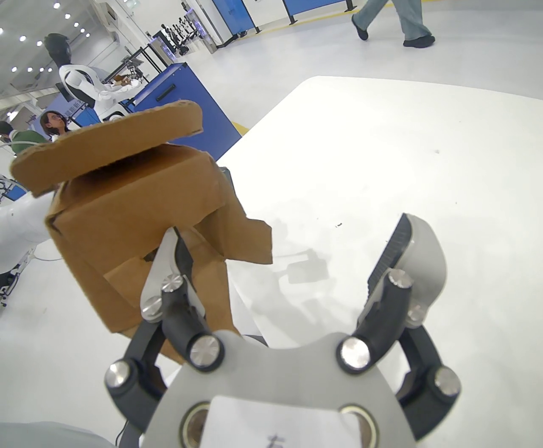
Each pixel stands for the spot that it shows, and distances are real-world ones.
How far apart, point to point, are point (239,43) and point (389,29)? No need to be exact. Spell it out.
one hundred fifty-three inches
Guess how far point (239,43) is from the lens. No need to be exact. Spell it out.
one hundred eighty-five inches
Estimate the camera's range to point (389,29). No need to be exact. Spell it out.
eighty-two inches
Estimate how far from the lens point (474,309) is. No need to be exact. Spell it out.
eight inches
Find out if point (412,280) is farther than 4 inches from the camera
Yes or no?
no
